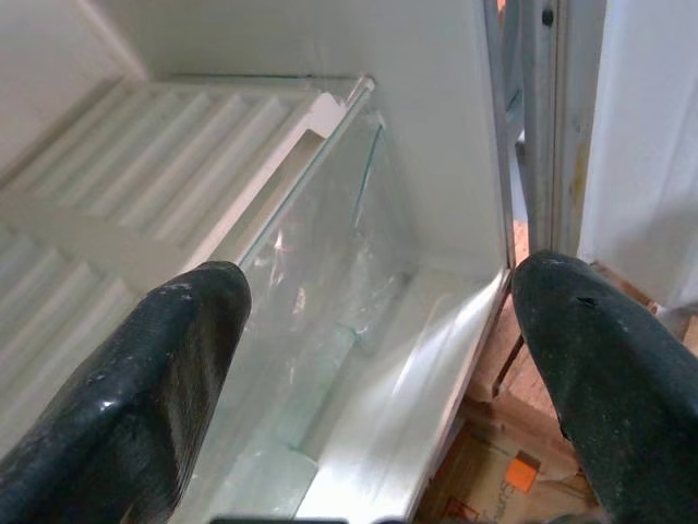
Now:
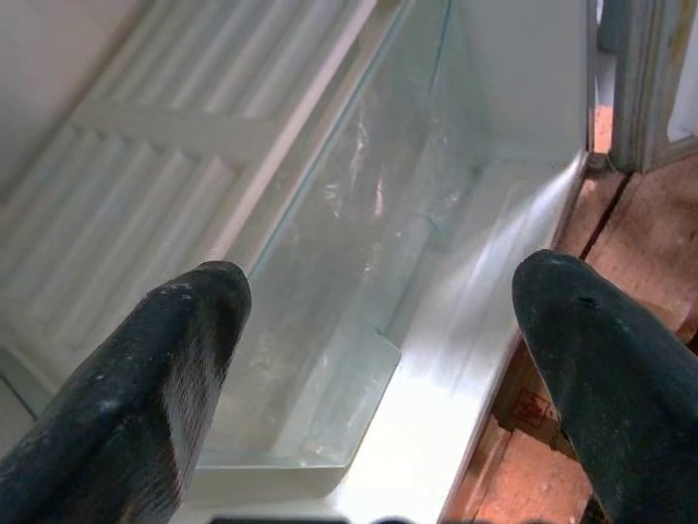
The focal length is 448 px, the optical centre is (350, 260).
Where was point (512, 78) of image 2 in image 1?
[438, 199]
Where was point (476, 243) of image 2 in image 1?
[401, 353]
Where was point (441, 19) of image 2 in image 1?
[369, 148]
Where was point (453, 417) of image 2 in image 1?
out of view
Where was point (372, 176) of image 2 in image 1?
[293, 290]
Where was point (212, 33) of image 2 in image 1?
[146, 139]
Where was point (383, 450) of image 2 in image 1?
out of view
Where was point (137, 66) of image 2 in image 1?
[68, 160]
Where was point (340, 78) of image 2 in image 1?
[259, 206]
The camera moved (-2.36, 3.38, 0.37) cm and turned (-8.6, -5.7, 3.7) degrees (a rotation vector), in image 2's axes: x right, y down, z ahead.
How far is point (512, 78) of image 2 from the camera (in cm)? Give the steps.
Same point in image 1: (438, 199)
Lens distortion: small
Corrected for the turn = (438, 199) rotated by (8.6, 5.7, -3.7) degrees = (483, 119)
Shift in y = 119 - 78 = 41 px
Pixels from centre = 119 - 260 = -141 px
Depth = (focal length · move down - pixels from centre · move ahead) / shift = (448 · 3.38 - (-141) · 0.37) / 41 = (1514.24 - (-52.17)) / 41 = 1566.41 / 41 = 38.2 cm
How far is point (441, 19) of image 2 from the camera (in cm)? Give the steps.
Same point in image 1: (369, 148)
Lens distortion: small
Corrected for the turn = (369, 148) rotated by (8.6, 5.7, -3.7) degrees = (406, 69)
Shift in y = 69 - 19 = 50 px
Pixels from centre = 69 - 260 = -191 px
Depth = (focal length · move down - pixels from centre · move ahead) / shift = (448 · 3.38 - (-191) · 0.37) / 50 = (1514.24 - (-70.67)) / 50 = 1584.91 / 50 = 31.7 cm
